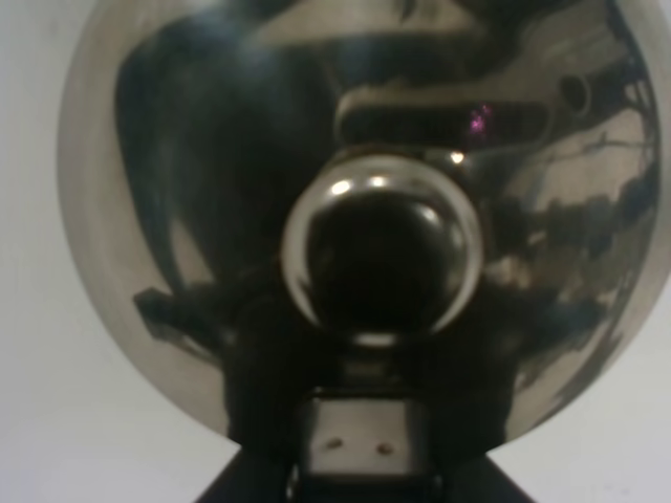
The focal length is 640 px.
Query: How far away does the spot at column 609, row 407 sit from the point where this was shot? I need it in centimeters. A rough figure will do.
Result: 25
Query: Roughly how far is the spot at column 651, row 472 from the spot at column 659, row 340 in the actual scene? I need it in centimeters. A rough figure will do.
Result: 7
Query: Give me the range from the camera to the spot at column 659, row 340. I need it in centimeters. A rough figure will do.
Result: 22
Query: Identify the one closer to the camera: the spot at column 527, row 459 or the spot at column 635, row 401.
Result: spot at column 635, row 401
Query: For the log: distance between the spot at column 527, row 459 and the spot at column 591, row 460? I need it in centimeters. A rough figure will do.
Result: 3
